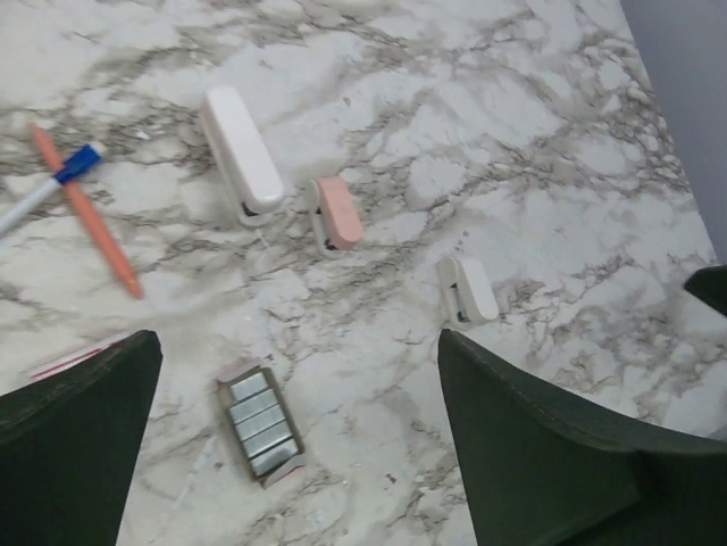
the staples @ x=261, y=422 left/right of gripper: left
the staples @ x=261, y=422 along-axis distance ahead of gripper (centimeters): 6.8
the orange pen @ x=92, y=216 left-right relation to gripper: left
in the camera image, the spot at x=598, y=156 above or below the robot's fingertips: above
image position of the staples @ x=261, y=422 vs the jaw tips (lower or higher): lower
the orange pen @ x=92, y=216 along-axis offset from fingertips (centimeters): 17.1
